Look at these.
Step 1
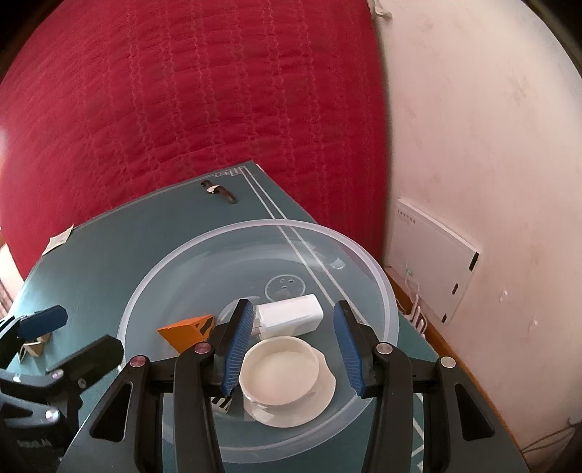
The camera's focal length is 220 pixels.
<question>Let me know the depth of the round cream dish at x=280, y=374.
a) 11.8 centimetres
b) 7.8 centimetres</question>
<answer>a)</answer>
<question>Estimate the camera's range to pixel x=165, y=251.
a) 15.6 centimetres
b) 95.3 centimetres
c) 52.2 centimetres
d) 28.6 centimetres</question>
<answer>d)</answer>
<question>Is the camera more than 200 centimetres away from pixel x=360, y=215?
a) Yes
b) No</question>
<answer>b)</answer>
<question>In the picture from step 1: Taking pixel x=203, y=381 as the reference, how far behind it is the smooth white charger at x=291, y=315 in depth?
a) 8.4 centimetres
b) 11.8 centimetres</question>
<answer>a)</answer>
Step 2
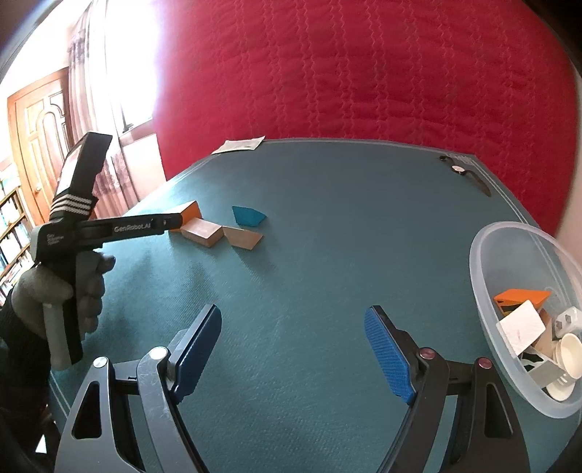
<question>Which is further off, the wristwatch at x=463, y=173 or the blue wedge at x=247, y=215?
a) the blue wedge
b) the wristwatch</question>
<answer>b)</answer>
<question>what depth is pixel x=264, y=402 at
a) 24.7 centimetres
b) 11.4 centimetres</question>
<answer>b)</answer>
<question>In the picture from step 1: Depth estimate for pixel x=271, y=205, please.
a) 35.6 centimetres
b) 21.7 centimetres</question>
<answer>a)</answer>
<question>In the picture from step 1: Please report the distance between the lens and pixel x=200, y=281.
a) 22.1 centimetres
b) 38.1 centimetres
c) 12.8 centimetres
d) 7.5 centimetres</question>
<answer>a)</answer>
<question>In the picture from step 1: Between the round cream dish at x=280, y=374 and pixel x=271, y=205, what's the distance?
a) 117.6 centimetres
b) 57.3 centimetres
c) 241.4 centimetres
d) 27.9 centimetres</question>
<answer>d)</answer>
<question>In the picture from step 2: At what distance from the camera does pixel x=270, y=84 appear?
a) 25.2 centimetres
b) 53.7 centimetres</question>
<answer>b)</answer>
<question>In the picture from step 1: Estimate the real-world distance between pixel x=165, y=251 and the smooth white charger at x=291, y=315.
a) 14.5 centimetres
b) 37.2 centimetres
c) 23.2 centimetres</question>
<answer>c)</answer>
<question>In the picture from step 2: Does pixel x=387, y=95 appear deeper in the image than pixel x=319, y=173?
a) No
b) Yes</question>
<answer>b)</answer>
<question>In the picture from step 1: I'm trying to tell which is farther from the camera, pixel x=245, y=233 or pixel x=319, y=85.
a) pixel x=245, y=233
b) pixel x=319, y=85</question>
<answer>b)</answer>
